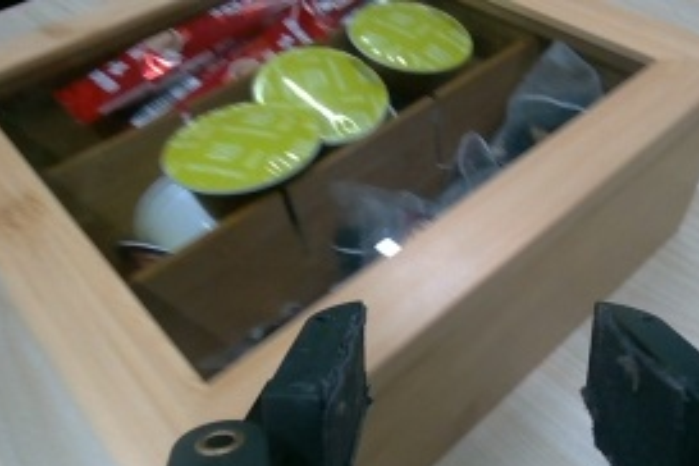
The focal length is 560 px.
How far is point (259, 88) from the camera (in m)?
0.22
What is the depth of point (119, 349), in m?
0.13
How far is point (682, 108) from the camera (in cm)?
17.8
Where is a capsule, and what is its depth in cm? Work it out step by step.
Pixel: (239, 142)
Edges: (162, 149), (318, 149)
Span in pixels = 318 - 162 = 156 px
Physical span ~ 5.5 cm
Distance from the camera = focal length * physical span / span in pixels = 560 * 5.5 / 156 = 19.7 cm
